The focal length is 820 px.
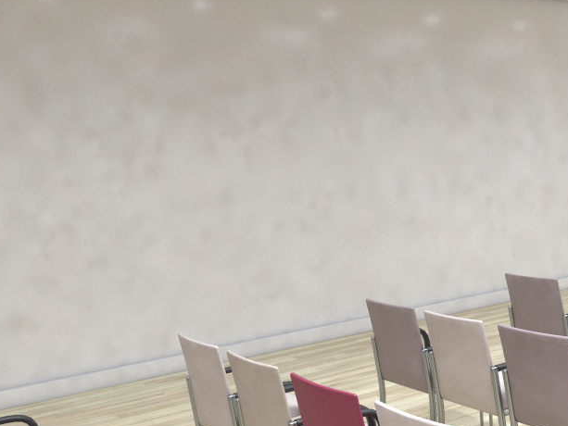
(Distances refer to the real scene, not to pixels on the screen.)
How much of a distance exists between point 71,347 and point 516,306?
11.4 ft

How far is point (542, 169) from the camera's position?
962cm

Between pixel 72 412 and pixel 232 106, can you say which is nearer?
pixel 72 412

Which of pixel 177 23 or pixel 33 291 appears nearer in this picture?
pixel 33 291

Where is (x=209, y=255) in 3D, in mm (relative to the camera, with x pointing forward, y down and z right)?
(7329, 368, -650)

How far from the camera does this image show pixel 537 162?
31.4ft

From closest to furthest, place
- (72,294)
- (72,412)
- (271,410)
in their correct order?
(271,410), (72,412), (72,294)

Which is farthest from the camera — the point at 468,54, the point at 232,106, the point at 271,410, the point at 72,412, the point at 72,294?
the point at 468,54

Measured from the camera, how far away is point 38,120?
6.51m

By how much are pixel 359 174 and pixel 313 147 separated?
1.98ft

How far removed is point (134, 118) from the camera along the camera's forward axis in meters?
6.92

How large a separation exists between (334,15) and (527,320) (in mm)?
3768

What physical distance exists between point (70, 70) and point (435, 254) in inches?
168

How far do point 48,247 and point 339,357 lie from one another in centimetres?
262

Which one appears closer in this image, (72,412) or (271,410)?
(271,410)

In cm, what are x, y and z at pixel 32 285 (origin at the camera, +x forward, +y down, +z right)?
(653, 56, -194)

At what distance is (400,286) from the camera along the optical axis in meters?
8.51

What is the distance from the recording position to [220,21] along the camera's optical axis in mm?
7312

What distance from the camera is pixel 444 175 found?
8.79 meters

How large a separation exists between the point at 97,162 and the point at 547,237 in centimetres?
554

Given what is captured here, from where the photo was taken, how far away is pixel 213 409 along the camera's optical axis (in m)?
4.19

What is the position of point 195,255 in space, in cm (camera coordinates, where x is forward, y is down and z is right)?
(726, 36, -76)

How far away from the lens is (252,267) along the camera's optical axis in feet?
24.8
